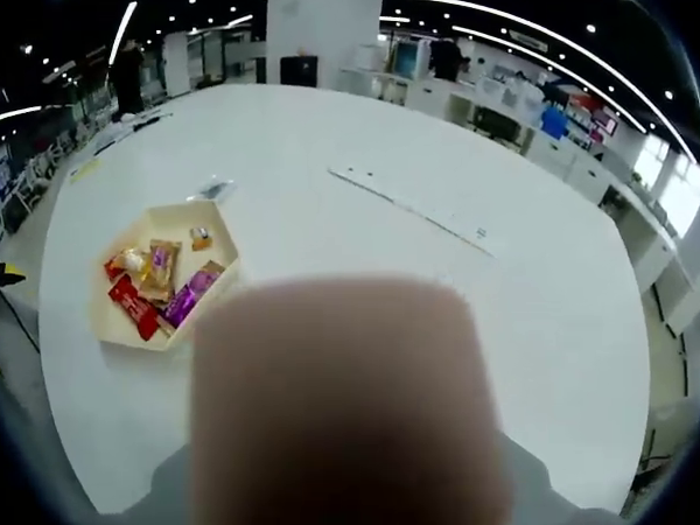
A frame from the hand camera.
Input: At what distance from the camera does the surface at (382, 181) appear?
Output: 0.378m
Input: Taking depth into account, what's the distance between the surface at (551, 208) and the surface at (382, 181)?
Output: 0.401m
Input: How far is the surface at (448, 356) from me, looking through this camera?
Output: 0.132m
